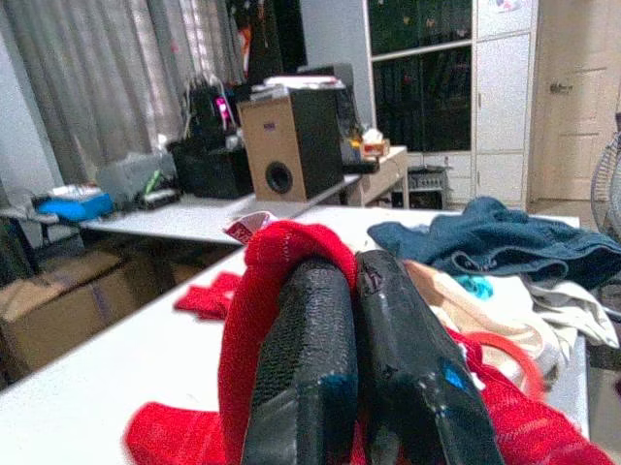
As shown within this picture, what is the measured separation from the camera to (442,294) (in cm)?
48.2

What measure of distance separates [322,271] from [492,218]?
0.616 metres

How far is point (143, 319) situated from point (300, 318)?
0.754 m

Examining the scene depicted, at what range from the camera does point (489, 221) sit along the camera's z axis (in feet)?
2.023

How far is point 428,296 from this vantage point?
500mm

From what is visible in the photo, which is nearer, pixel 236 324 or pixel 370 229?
pixel 236 324

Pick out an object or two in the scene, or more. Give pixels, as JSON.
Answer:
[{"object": "wooden speaker", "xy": [292, 145]}]

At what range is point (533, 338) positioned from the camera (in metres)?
0.387

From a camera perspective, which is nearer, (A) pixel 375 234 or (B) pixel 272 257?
(B) pixel 272 257

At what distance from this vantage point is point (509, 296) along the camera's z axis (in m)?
0.490

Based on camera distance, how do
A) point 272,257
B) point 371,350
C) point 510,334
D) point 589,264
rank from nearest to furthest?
1. point 371,350
2. point 272,257
3. point 510,334
4. point 589,264

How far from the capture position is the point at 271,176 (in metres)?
1.321

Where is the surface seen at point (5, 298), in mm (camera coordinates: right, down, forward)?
(-986, 210, 1248)

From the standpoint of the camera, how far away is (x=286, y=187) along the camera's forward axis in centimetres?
129.9

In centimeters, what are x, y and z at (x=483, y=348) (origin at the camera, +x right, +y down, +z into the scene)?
(17.2, 11.8, 40.2)

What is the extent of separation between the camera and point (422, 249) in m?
0.618

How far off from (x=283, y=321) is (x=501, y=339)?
39.3cm

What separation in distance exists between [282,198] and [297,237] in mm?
1245
